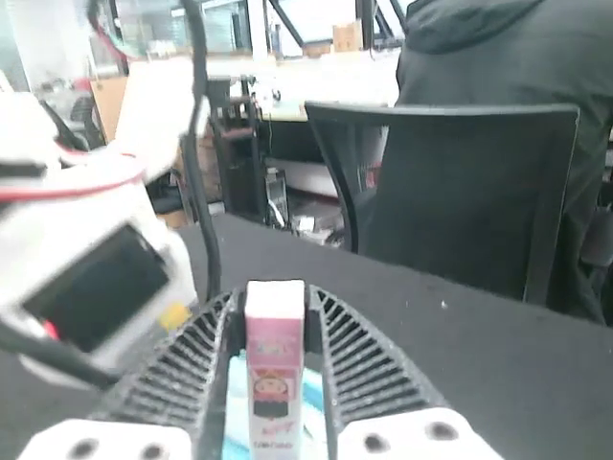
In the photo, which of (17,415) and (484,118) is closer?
(17,415)

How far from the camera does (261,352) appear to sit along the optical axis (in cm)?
11.9

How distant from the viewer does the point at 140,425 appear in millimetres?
75

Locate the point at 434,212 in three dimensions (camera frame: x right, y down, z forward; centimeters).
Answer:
(20.2, -2.0, 66.0)

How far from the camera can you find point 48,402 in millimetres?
363

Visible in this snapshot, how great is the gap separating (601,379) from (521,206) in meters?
0.31

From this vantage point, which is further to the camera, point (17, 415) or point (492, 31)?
point (492, 31)

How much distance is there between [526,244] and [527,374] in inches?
12.40

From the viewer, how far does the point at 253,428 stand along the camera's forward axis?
136mm

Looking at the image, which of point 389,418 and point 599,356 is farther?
point 599,356

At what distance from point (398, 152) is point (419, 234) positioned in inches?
5.35

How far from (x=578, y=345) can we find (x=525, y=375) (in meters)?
0.06

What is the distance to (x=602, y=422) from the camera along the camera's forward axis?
0.29 m

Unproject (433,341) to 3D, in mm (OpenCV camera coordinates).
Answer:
(114, 100, 375)

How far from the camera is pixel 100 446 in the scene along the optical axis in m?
0.07

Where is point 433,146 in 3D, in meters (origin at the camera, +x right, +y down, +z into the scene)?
(0.187, -0.113, 0.618)

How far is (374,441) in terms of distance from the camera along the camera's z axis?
0.244ft

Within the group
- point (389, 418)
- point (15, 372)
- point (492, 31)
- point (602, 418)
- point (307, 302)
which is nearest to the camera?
point (389, 418)

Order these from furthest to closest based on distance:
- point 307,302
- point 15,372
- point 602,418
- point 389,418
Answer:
point 15,372
point 602,418
point 307,302
point 389,418

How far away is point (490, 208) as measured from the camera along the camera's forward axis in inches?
23.90

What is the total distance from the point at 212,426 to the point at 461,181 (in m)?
0.59

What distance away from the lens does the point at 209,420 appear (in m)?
0.08

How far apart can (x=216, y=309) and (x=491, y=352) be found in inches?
12.35
